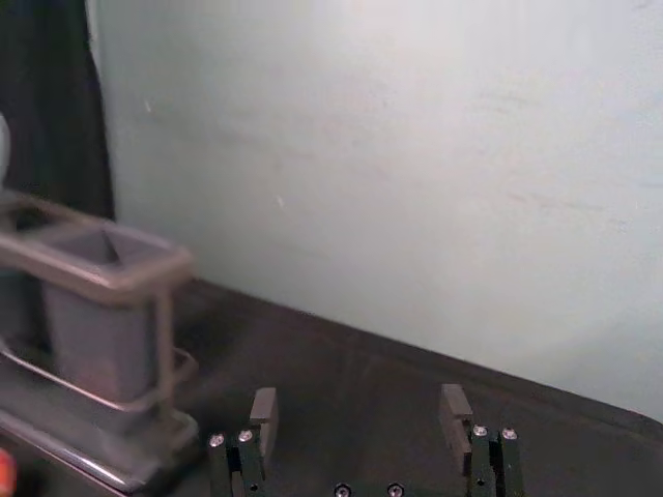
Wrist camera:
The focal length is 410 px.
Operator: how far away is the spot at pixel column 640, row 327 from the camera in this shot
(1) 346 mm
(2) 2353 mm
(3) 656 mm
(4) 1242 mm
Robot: 3
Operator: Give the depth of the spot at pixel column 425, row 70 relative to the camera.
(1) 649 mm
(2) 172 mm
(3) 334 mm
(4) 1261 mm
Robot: 1
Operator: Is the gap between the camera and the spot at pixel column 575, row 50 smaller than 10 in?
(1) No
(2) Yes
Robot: 1
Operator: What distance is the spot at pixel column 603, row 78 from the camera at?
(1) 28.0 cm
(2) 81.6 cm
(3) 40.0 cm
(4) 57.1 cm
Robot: 4
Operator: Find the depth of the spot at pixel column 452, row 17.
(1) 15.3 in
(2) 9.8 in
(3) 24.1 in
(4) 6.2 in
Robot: 3
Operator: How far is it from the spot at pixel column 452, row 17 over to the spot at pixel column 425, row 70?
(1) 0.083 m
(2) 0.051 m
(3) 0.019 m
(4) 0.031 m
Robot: 1
